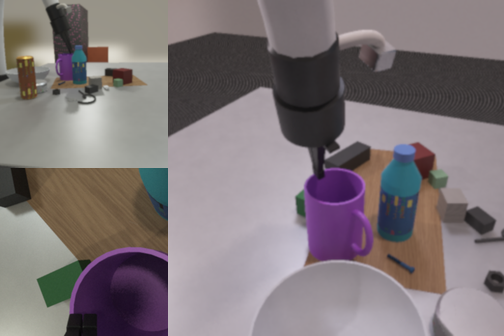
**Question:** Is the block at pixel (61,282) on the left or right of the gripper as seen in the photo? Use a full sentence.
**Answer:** Compared with the jaws, the block at pixel (61,282) is off to the left.

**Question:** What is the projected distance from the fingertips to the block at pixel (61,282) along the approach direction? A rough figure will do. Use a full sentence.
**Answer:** Measured along the approach axis, the fingertips are short of the block at pixel (61,282) by 9 cm.

